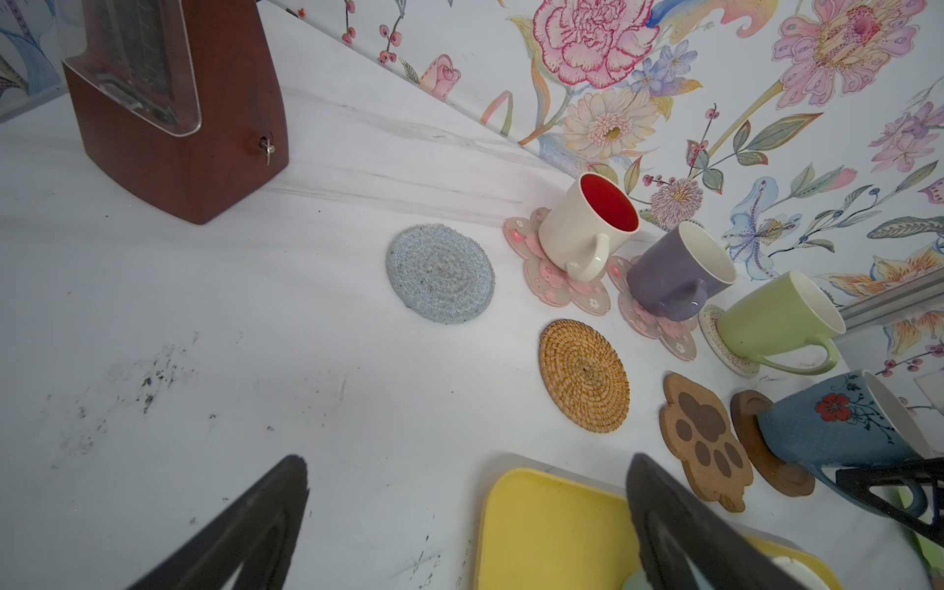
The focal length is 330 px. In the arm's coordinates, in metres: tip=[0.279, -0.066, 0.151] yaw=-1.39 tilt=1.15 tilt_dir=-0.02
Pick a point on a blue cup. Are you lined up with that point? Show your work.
Blue cup: pixel (837, 424)
Where the gripper would land, going straight down: (368, 517)
Offset right in the picture ≈ 0.418 m
Offset up in the picture ≈ 0.070 m
Picture right, in the arm's axes = (cos(yaw), sin(yaw)) = (cos(-1.39), sin(-1.39)) = (0.180, -0.984)
Picture up, in the arm's axes = (-sin(yaw), cos(yaw)) = (0.984, 0.180)
Move = offset right × picture right + offset up × picture up = 0.418 × (0.180, -0.984) + 0.070 × (0.984, 0.180) = (0.144, -0.399) m
Target = tip + move = (0.279, -0.066) + (0.144, -0.399) = (0.423, -0.465) m
Length of the move = √(0.144² + (-0.399)²) = 0.424 m
Lined up (within 0.02 m)? 0.424 ≥ 0.02, so no
